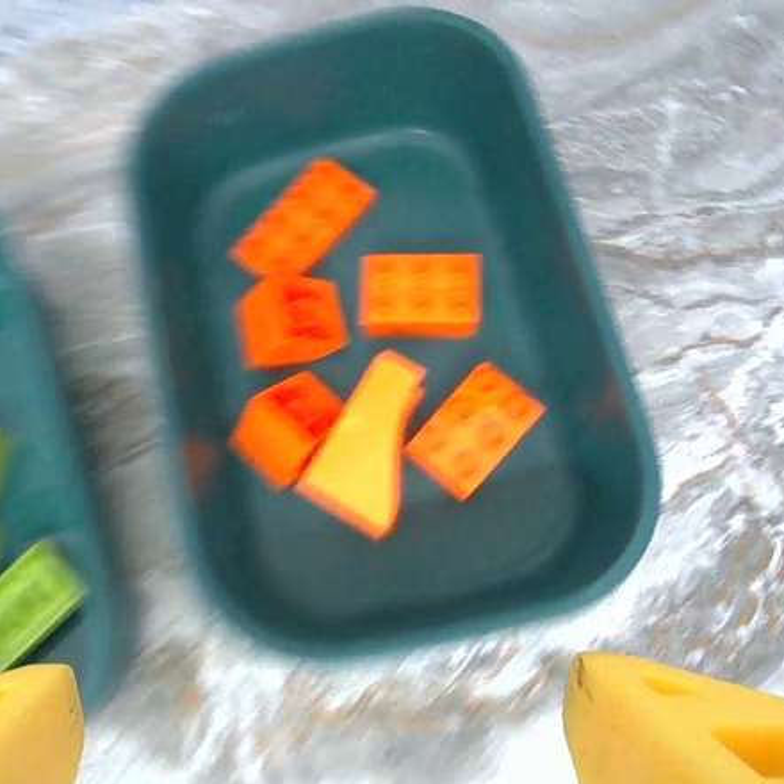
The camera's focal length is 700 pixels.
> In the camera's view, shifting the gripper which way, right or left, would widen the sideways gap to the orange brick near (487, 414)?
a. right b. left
b
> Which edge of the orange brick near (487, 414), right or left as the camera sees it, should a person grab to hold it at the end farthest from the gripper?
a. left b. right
b
